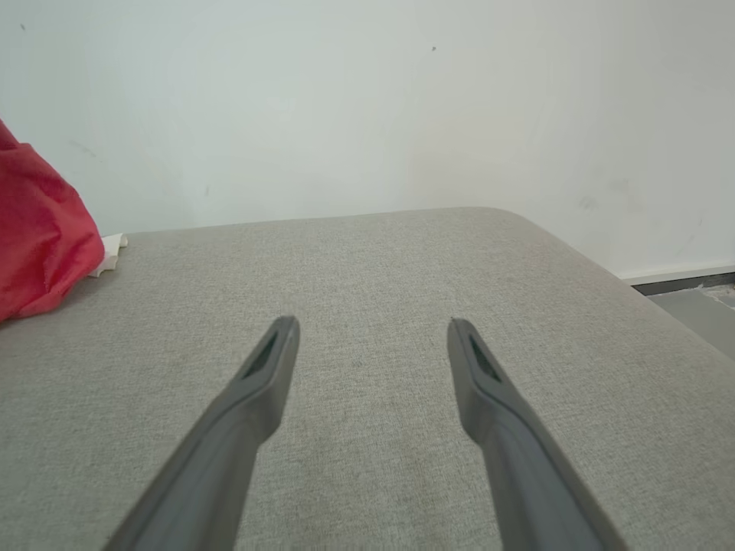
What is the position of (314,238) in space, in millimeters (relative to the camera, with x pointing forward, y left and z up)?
(415, 59, 41)

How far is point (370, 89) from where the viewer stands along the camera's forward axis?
23.21 inches

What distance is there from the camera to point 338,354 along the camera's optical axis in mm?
253

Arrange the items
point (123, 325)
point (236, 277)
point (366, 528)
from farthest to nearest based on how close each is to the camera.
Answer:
point (236, 277)
point (123, 325)
point (366, 528)

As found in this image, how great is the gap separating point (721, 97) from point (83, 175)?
118.2 centimetres

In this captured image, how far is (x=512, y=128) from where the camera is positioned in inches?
26.23

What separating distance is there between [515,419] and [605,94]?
0.805 m

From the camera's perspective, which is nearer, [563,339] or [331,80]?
[563,339]

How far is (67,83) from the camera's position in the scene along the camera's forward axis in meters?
0.515

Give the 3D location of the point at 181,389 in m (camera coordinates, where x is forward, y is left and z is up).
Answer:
(0.226, 0.111, -0.068)

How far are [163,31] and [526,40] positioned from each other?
545 millimetres

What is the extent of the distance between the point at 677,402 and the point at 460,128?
0.538 m

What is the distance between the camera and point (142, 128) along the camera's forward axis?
1.839ft

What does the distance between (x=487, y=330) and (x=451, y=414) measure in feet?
0.267

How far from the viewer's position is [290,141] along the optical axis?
23.99 inches

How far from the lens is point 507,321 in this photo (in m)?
0.289

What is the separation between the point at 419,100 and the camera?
2.007 ft

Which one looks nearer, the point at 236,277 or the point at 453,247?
the point at 236,277

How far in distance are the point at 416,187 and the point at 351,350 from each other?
493mm

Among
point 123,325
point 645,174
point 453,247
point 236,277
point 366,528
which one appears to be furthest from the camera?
point 645,174

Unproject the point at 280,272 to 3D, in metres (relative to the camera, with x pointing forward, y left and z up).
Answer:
(0.342, 0.079, 0.002)

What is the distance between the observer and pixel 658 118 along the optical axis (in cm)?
70.9

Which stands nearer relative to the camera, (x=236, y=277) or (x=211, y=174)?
(x=236, y=277)
